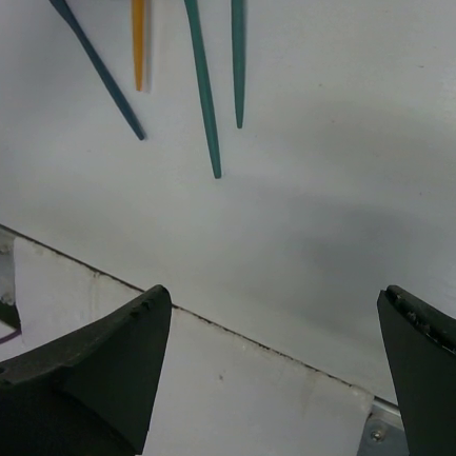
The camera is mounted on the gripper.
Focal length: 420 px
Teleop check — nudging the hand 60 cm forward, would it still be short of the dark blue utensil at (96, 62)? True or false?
False.
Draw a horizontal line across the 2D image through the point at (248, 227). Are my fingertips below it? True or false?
True.
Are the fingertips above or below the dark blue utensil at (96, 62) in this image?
Below.
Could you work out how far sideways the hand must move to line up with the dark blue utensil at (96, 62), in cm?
Left: 15.0 cm.
